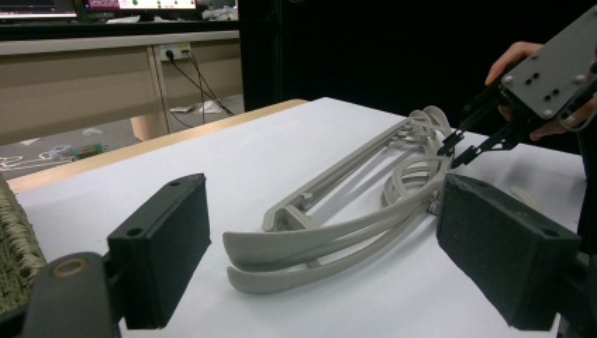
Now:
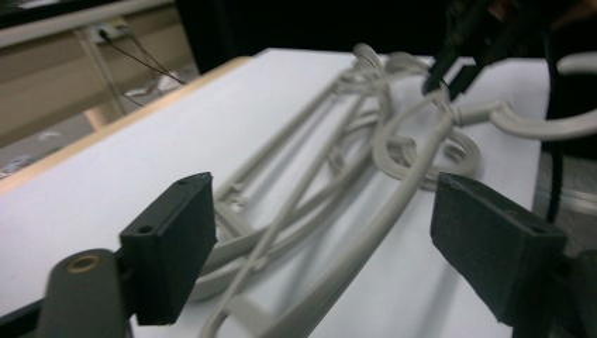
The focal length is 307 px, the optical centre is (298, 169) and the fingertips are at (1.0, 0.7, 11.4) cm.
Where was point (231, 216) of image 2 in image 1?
[300, 216]
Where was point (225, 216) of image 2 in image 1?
[295, 215]
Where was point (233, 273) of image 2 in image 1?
[299, 274]
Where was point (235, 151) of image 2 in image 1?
[294, 177]
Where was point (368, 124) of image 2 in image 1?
[420, 176]
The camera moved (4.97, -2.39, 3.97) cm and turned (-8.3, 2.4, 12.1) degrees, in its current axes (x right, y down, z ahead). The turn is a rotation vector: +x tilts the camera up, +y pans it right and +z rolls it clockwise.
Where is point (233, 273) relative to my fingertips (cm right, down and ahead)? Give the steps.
Match in image 1: (299, 274)
Lens distortion: small
Corrected for the turn = (299, 274) rotated by (8.3, -2.4, -12.1) degrees = (303, 226)
Shift in x = 303 − 233 = 70 px
Pixels from centre = 303 − 298 = 5 px
Depth = (focal length × move right − pixels from centre × move ahead) ÷ shift = (307 × 4.97 − 5 × 3.97) ÷ 70 = (1525.79 − 19.85) ÷ 70 = 1505.94 ÷ 70 = 21.5 cm
Right of the camera ≈ -4.7 cm
Down from the camera ≈ 7.4 cm
Offset = (right, down, depth) − fingertips = (-4.7, 7.4, 21.5) − (1.0, 0.7, 11.4) = (-5.7, 6.7, 10.1) cm
Would the fingertips close on that exact spot? no
